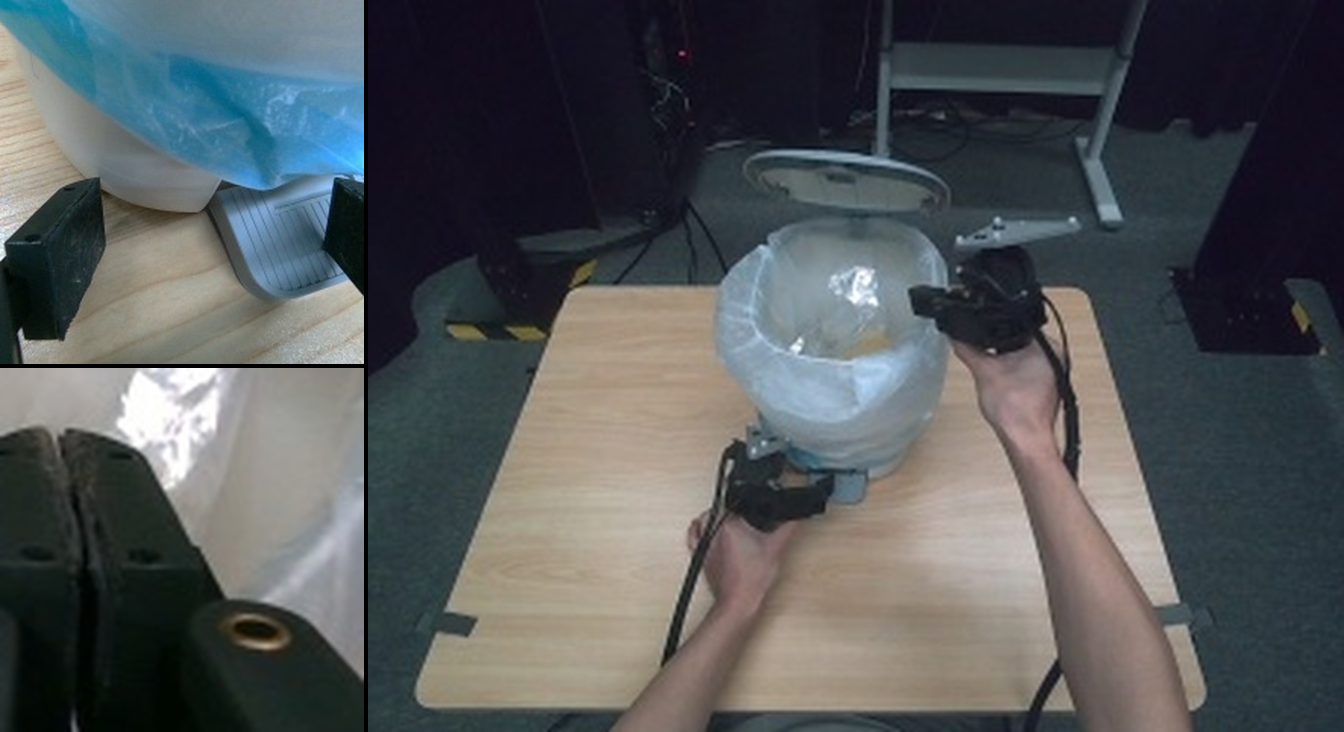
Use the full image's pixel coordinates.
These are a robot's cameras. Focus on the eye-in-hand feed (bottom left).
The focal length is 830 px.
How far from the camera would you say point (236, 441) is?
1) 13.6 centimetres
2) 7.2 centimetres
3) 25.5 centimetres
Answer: 3
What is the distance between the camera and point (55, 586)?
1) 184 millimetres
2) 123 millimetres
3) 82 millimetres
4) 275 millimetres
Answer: 3
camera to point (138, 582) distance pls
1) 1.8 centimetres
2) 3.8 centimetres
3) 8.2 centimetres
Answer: 3
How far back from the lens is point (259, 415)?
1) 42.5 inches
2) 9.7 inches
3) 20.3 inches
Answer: 2
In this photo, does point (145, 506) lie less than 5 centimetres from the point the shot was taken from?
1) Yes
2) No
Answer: 2
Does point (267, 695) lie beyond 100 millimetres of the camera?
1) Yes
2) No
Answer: 2
